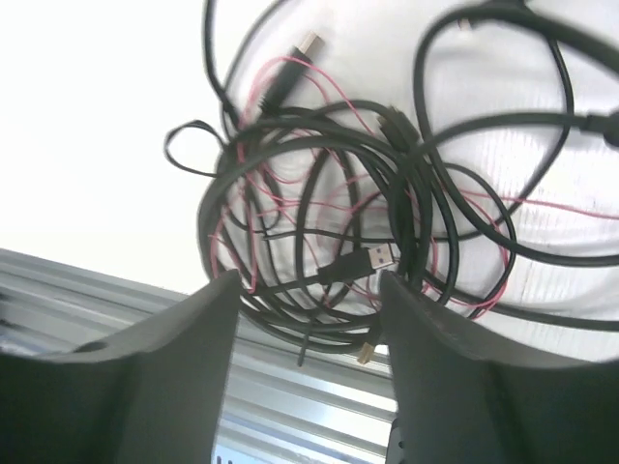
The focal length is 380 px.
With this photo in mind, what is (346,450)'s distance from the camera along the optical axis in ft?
0.91

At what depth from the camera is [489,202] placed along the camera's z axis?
8.35 inches

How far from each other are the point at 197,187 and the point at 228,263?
0.06 meters

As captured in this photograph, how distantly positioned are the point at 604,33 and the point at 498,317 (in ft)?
0.51

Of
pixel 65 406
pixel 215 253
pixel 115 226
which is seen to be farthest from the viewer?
pixel 115 226

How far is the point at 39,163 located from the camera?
32.6 centimetres

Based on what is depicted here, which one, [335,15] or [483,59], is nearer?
[483,59]

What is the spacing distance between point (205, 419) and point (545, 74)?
0.715 ft

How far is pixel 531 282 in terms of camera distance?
0.700ft

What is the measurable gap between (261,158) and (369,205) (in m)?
0.07

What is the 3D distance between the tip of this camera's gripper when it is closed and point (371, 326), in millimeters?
96

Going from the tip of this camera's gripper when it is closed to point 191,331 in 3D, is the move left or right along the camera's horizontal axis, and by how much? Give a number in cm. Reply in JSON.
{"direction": "left", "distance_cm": 2.6}

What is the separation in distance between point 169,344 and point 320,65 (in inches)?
7.89

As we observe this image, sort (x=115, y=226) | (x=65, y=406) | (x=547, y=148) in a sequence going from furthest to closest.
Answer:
1. (x=115, y=226)
2. (x=547, y=148)
3. (x=65, y=406)

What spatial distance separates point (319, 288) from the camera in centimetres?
25.4

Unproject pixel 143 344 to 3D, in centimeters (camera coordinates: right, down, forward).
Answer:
(-3.4, 2.2, 7.6)

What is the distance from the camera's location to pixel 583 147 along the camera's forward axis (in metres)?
0.19

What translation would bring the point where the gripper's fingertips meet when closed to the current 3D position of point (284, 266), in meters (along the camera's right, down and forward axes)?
(-0.017, 0.003, 0.115)

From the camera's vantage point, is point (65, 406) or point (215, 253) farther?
point (215, 253)

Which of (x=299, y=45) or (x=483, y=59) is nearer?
(x=483, y=59)

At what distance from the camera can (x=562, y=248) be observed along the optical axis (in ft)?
0.67

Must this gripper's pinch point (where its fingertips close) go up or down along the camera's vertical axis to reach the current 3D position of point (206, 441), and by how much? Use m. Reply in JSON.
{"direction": "down", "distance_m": 0.038}

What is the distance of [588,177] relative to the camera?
0.19 m

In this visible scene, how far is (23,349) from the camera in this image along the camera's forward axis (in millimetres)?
382

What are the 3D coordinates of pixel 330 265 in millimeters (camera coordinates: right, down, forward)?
(12, 17, 229)

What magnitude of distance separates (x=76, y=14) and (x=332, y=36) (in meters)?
0.20

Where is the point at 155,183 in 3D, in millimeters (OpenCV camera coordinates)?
(-119, -41, 288)
